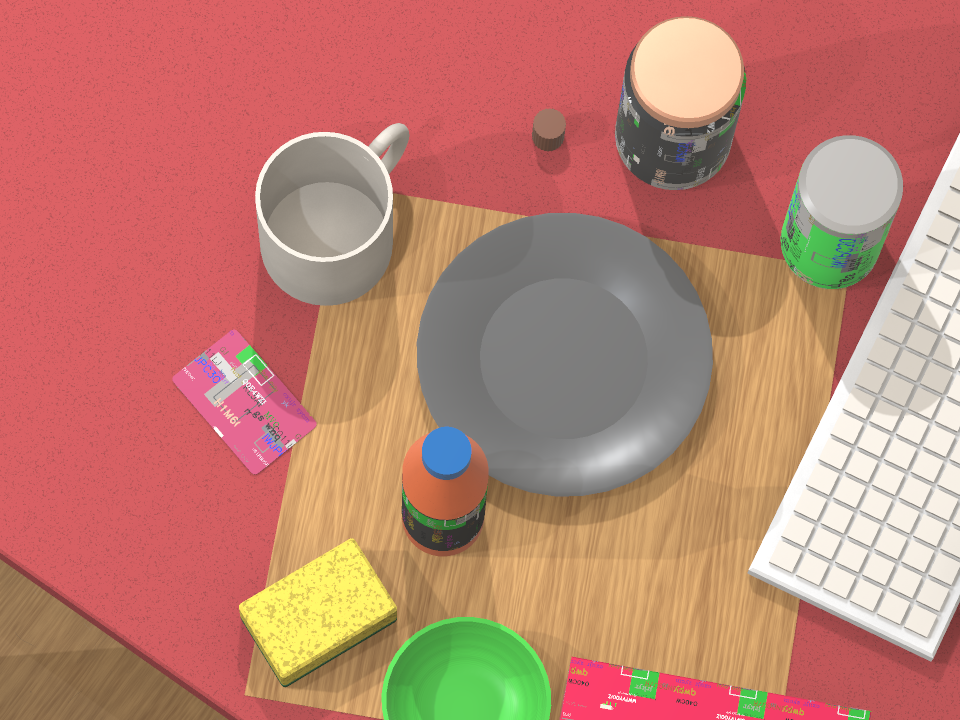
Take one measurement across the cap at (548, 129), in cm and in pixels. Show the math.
Actual size ≈ 2.7 cm
Opposite edges: (546, 150), (551, 109)
Apparent size = √((551 - 546)² + (150 - 109)²) = 41 px
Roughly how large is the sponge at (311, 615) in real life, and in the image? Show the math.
Actual size ≈ 8.7 cm
Opposite edges: (259, 647), (377, 576)
Apparent size = √((377 - 259)² + (647 - 576)²) = 138 px
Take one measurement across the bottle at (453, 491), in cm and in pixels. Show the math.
Actual size ≈ 5.2 cm
Opposite edges: (402, 491), (486, 491)
Apparent size = 486 - 402 = 84 px
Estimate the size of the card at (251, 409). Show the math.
Actual size ≈ 8.5 cm
Opposite edges: (203, 353), (286, 450)
Apparent size = √((286 - 203)² + (450 - 353)²) = 128 px
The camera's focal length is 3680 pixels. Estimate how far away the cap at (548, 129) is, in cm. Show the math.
Depth = focal length · actual size / apparent size = 3680 · 2.7 / 41 = 242.3 cm
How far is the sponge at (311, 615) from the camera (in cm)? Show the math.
Depth = focal length · actual size / apparent size = 3680 · 8.7 / 138 = 232.0 cm
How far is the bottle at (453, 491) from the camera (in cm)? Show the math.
Depth = focal length · actual size / apparent size = 3680 · 5.2 / 84 = 227.8 cm
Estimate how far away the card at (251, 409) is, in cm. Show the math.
Depth = focal length · actual size / apparent size = 3680 · 8.5 / 128 = 244.4 cm
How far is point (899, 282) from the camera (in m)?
2.42
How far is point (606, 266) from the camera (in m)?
2.42
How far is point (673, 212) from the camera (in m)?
2.44
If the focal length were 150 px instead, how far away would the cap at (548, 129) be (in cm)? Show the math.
Depth = focal length · actual size / apparent size = 150 · 2.7 / 41 = 9.9 cm
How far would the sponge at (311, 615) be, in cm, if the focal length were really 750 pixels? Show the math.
Depth = focal length · actual size / apparent size = 750 · 8.7 / 138 = 47.3 cm
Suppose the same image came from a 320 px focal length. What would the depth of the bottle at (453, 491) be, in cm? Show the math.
Depth = focal length · actual size / apparent size = 320 · 5.2 / 84 = 19.8 cm
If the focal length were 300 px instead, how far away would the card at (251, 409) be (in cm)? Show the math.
Depth = focal length · actual size / apparent size = 300 · 8.5 / 128 = 19.9 cm
